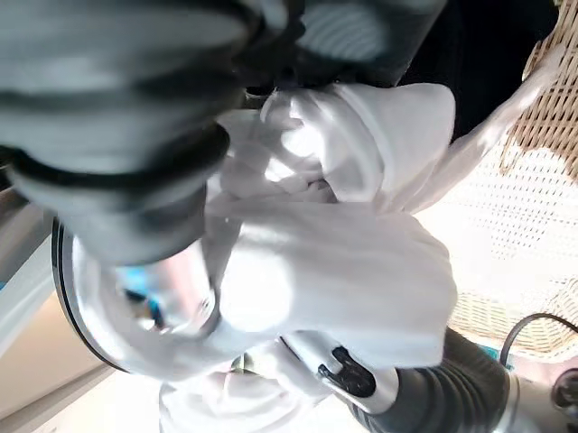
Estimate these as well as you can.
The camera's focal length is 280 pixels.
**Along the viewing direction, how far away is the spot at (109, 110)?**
5.3 cm.

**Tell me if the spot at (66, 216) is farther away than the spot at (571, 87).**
No.

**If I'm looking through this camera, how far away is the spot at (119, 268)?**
7.8 cm.

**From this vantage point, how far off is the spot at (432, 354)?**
11.8 cm.

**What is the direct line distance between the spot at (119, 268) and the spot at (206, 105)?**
5.0 cm.

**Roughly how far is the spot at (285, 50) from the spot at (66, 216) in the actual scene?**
6.8 cm.

